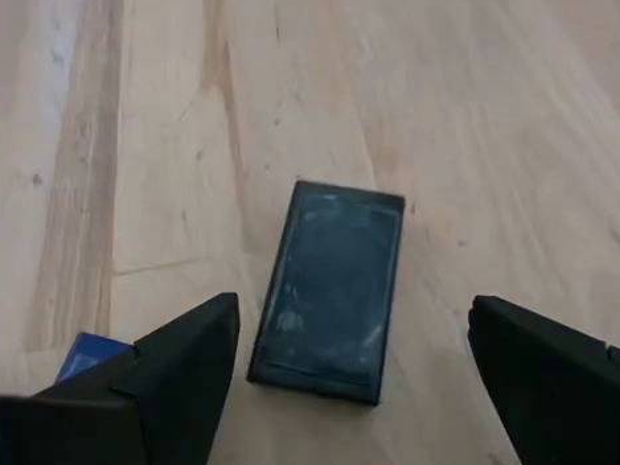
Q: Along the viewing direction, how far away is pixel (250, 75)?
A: About 16 centimetres from the camera.
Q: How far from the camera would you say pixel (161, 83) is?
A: Roughly 16 centimetres.
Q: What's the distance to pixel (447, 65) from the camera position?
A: It's about 16 centimetres away.
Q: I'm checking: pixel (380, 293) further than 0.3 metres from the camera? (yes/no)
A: No
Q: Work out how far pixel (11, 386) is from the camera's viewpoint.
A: 13 centimetres from the camera.
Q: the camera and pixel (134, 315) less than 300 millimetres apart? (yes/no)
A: Yes
